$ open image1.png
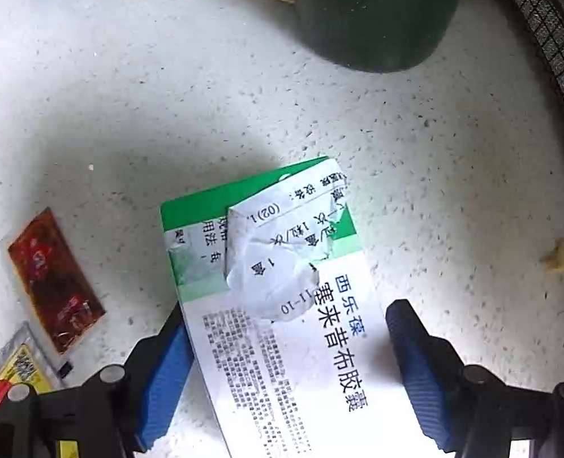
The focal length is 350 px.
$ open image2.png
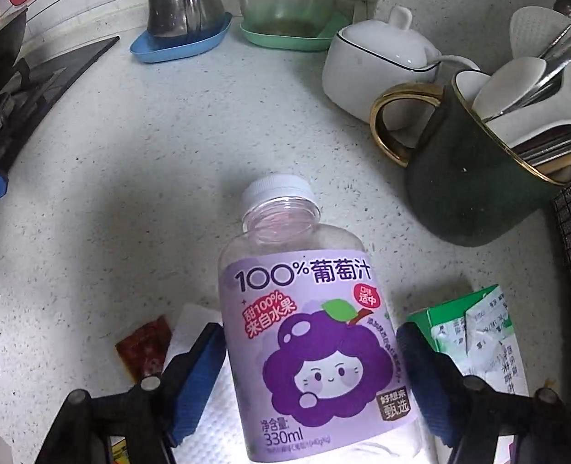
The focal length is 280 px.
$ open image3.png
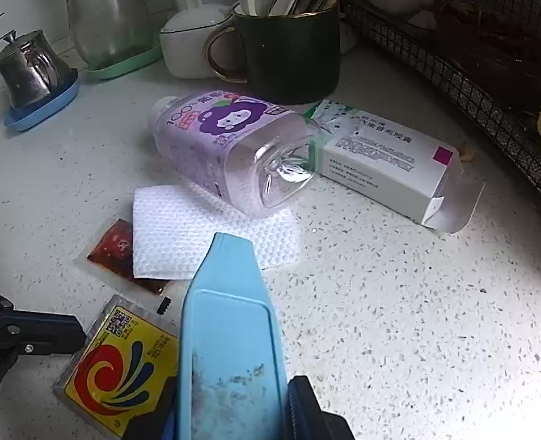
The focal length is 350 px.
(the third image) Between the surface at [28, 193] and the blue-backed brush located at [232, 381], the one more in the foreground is the blue-backed brush located at [232, 381].
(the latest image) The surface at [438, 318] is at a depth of 16 centimetres.
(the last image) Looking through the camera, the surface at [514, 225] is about 19 centimetres away.
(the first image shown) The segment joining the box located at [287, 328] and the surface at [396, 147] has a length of 10 centimetres.
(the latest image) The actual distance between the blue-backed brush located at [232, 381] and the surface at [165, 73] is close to 38 centimetres.
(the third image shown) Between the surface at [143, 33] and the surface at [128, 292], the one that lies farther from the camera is the surface at [143, 33].
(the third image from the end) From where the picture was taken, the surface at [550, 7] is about 16 centimetres away.
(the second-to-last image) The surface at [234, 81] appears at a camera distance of 24 centimetres.
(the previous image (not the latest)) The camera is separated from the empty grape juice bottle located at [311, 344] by 8 centimetres.
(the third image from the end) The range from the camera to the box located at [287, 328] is 10 centimetres.
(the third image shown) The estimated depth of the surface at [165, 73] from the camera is 38 centimetres.
